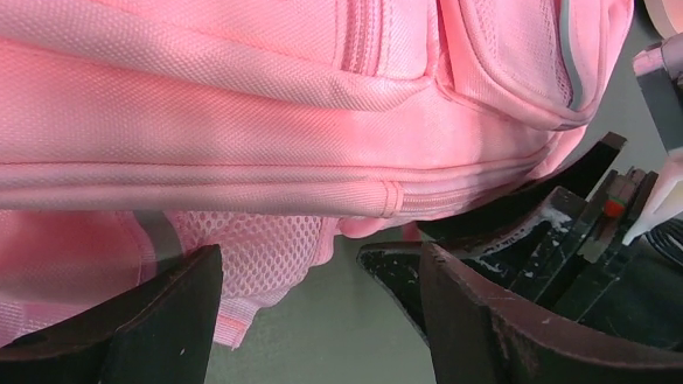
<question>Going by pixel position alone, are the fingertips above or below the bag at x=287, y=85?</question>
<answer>The fingertips appear below the bag at x=287, y=85 in the picture.</answer>
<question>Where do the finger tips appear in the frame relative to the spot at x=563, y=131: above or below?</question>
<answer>The finger tips appear below the spot at x=563, y=131 in the frame.</answer>
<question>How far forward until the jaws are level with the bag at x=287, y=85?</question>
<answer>1.4 cm in the pointing direction.</answer>
